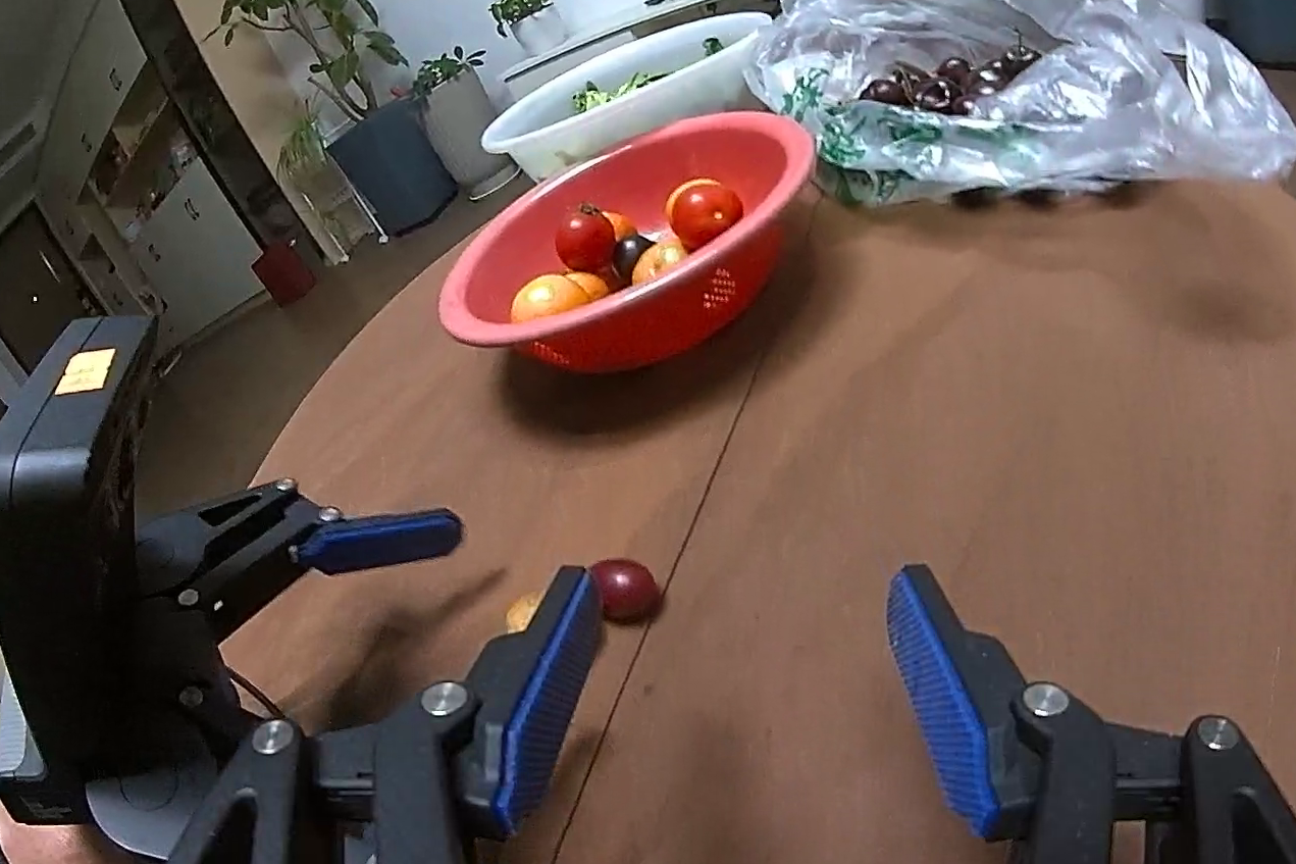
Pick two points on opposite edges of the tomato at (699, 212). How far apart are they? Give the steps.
Physical size ~ 3.1 cm
Edges: (673, 230), (732, 191)
Apparent size = sqrt((732 - 673)**2 + (230 - 191)**2) = 71 px
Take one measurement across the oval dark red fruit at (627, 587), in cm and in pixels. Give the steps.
Physical size ~ 2.0 cm
Edges: (618, 558), (637, 620)
Apparent size = sqrt((637 - 618)**2 + (620 - 558)**2) = 65 px
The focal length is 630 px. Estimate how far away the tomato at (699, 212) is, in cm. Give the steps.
Depth = focal length * physical size / apparent size = 630 * 3.1 / 71 = 27.5 cm
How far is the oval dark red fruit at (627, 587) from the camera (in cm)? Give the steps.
Depth = focal length * physical size / apparent size = 630 * 2.0 / 65 = 19.4 cm
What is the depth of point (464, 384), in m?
0.33
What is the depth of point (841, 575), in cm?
18.0
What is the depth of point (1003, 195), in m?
0.28
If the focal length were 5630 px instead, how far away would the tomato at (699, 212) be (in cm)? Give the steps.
Depth = focal length * physical size / apparent size = 5630 * 3.1 / 71 = 245.8 cm
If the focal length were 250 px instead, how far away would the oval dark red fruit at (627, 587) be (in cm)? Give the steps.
Depth = focal length * physical size / apparent size = 250 * 2.0 / 65 = 7.7 cm
